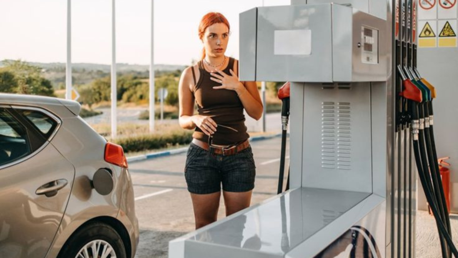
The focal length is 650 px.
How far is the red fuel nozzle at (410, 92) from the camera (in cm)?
340.4
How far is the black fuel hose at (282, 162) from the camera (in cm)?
356.8
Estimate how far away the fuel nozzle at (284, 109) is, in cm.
349.6
